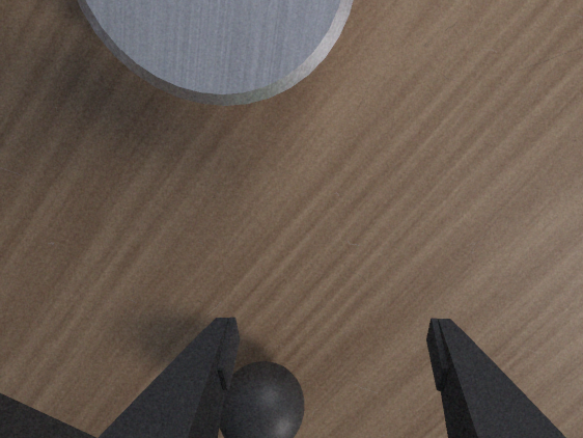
how far do I still have to push forward to be even with the ball
In cm, please. Format: JSON
=> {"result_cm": 0.6}
State the lateral offset of the can with respect to the gripper tips. In cm, please. Format: JSON Positive means right.
=> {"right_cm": -3.4}
sideways move needed to align with the ball in cm? Format: JSON Use signs: + is right.
=> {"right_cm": -3.0}
Fingertips: closer than 20 cm to the point at column 106, row 87? Format: JSON
=> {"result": true}
tool tip to the point at column 30, row 220, distance please
In cm, please. Format: JSON
=> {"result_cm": 13.7}
left or right of the jaws: the point at column 118, row 373
Format: JSON
=> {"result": "left"}
